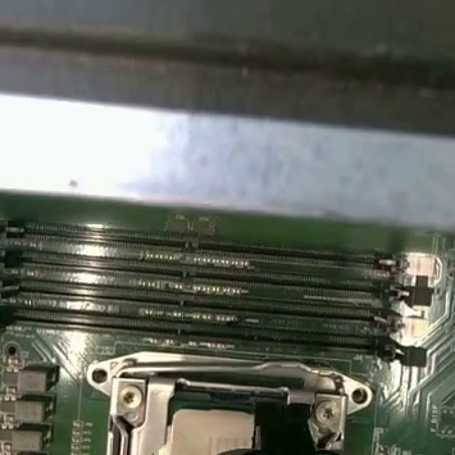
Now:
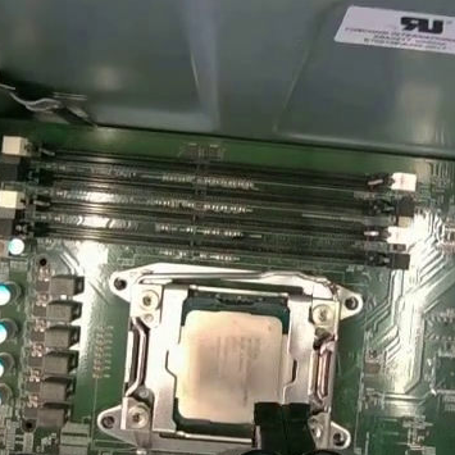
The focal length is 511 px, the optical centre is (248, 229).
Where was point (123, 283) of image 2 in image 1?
[103, 375]
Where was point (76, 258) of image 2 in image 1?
[49, 346]
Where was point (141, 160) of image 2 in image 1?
[122, 236]
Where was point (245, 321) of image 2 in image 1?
[239, 420]
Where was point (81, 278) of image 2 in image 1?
[55, 369]
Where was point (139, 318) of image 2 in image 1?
[120, 416]
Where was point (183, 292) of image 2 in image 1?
[170, 387]
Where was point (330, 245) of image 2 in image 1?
[335, 330]
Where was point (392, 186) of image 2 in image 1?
[407, 270]
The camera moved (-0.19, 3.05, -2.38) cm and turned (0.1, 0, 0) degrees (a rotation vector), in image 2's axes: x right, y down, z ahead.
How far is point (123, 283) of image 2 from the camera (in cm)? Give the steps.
Same point in image 1: (103, 375)
Lens distortion: small
Without the rotation = (103, 375) rotated by (-0.1, 0, 0) degrees = (103, 376)
Parallax in y = 376 - 283 = 93 px
Pixels from centre = 376 - 229 = 147 px
Depth = (focal length × move down - pixels from centre × move ahead) / parallax = (511 × 3.05 - 147 × (-2.38)) / 93 = (1558.55 - (-349.86)) / 93 = 1908.41 / 93 = 20.5 cm
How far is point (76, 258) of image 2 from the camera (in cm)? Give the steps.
Same point in image 1: (49, 346)
Lens distortion: small
Without the rotation = (49, 346) rotated by (-0.1, 0, 0) degrees = (49, 347)
Parallax in y = 347 - 258 = 89 px
Pixels from centre = 347 - 229 = 118 px
Depth = (focal length × move down - pixels from centre × move ahead) / parallax = (511 × 3.05 - 118 × (-2.38)) / 89 = (1558.55 - (-280.84)) / 89 = 1839.39 / 89 = 20.7 cm
